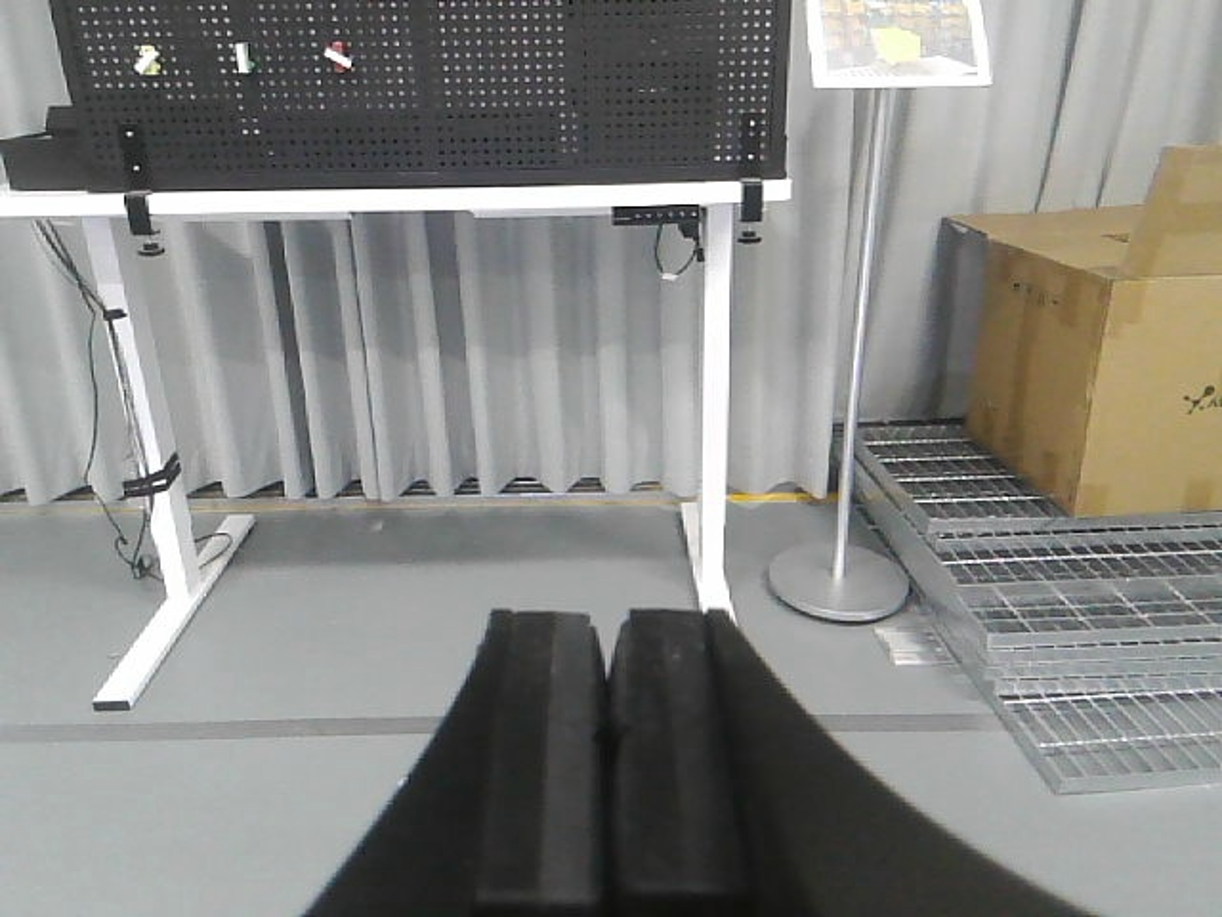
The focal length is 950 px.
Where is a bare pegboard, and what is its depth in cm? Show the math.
Location: (243, 94)
Edge pixels: (71, 94), (783, 94)
Size in the image = 783 - 71 = 712 px
True size ≈ 97.7 cm
Depth = focal length · true size / size in the image = 950 · 97.7 / 712 = 130.4 cm
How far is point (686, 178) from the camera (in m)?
1.381
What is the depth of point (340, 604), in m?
1.907
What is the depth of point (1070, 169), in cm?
220.0
